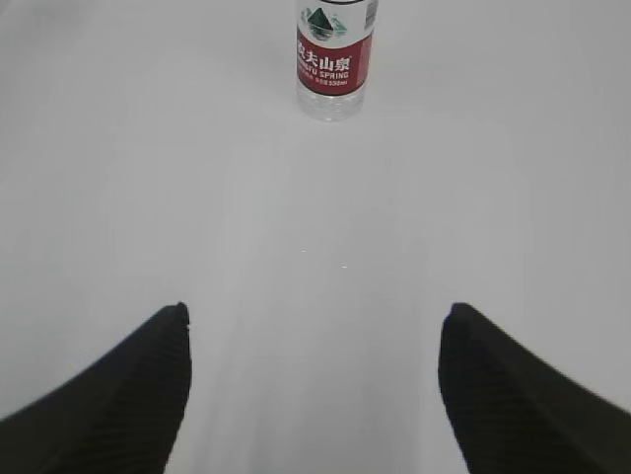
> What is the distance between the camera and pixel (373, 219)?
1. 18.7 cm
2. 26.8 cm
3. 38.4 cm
3
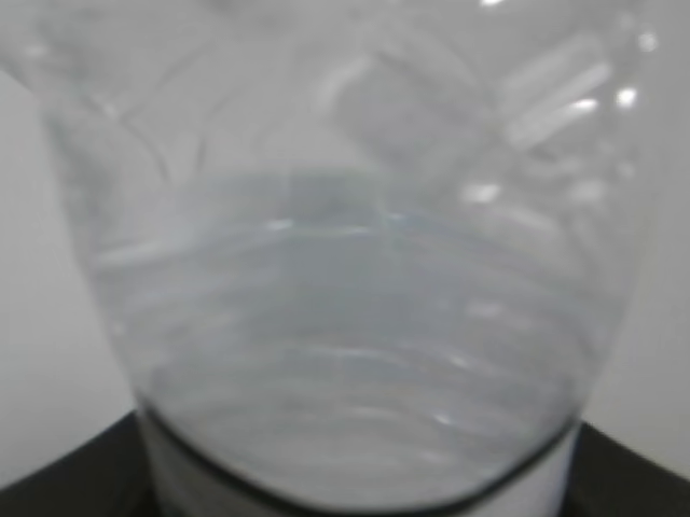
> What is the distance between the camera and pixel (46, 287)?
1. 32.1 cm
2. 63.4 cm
1
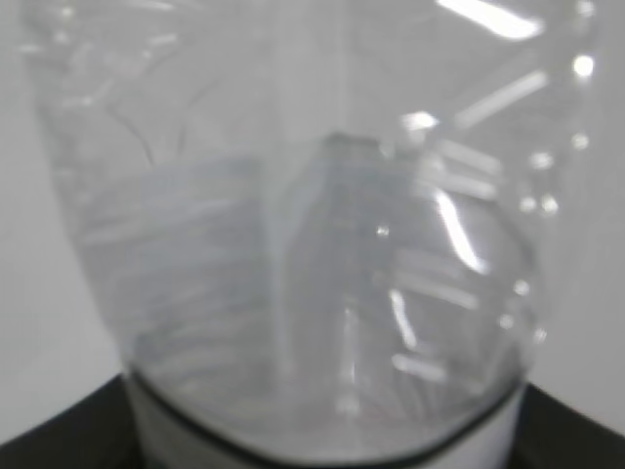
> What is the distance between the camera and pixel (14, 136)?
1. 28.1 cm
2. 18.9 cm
1
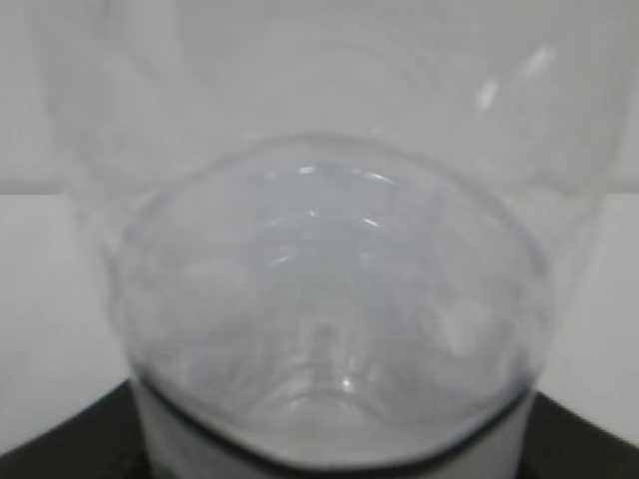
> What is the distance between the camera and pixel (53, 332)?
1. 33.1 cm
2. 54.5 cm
1
